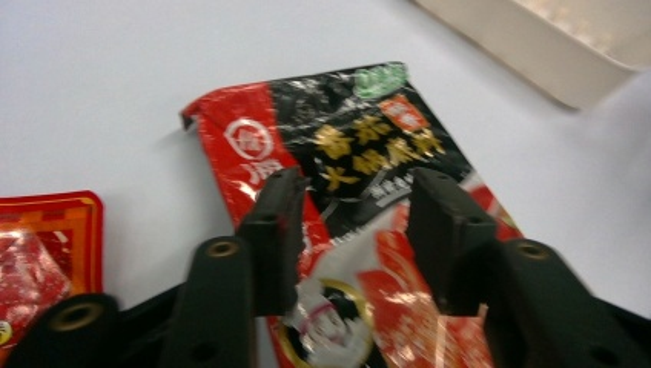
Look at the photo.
Based on this photo, what's the distance between pixel x=617, y=278 and the sauce packet located at x=361, y=190? Report lengths in cm.

17.2 cm

From this vantage point, how far off is pixel x=112, y=169? Report lengths in cm.

18.2 cm

Measured from the camera, is pixel x=532, y=25 farther than the sauce packet located at x=361, y=190? (Y/N)

Y

which one closer to camera, pixel x=249, y=167 or pixel x=617, y=278?

Pixel x=249, y=167

Along the viewing direction, how far away is pixel x=419, y=100? Report lengths in cm.

21.7 cm

